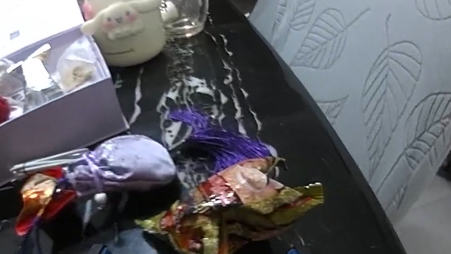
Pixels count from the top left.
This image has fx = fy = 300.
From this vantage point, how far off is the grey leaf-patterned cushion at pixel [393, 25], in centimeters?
about 28.5 centimeters
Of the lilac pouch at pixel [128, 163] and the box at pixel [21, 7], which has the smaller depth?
the lilac pouch
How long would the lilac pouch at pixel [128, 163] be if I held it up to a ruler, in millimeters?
about 75 millimeters
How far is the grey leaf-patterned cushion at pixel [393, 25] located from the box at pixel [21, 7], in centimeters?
about 56.7 centimeters
